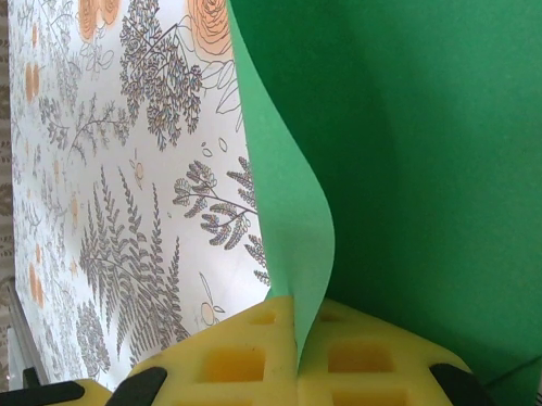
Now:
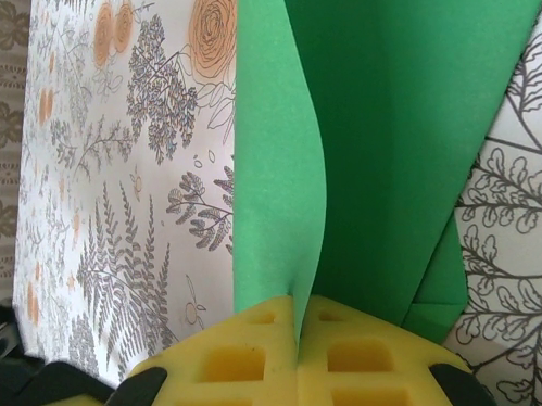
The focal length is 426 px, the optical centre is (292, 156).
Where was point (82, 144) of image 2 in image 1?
[74, 125]
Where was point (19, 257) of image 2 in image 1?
[17, 238]
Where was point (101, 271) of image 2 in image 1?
[105, 260]
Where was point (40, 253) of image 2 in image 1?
[39, 235]
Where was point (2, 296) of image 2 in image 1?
[5, 275]
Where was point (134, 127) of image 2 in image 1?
[130, 108]
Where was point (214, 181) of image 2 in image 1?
[227, 173]
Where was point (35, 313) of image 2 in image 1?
[39, 294]
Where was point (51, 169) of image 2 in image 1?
[43, 150]
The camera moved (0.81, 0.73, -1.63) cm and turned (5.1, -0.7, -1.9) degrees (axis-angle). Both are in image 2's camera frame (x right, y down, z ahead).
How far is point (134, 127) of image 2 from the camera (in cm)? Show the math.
Same point in image 1: (130, 108)
Lens distortion: small
Without the rotation = (130, 108) rotated by (-5.1, 0.7, 1.9) degrees = (138, 141)
Parallax in y = 141 - 127 = 14 px
Pixels from centre = 141 - 156 = -15 px
Depth = (focal length * move down - pixels from centre * move ahead) / parallax = (426 * 0.73 - (-15) * (-1.63)) / 14 = (310.98 - 24.45) / 14 = 286.53 / 14 = 20.5 cm
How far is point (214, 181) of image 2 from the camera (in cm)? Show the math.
Same point in image 1: (227, 173)
Lens distortion: small
Without the rotation = (227, 173) rotated by (-5.1, 0.7, 1.9) degrees = (231, 209)
Parallax in y = 209 - 181 = 28 px
Pixels from centre = 209 - 156 = 53 px
Depth = (focal length * move down - pixels from centre * move ahead) / parallax = (426 * 0.73 - 53 * (-1.63)) / 28 = (310.98 - (-86.39)) / 28 = 397.37 / 28 = 14.2 cm
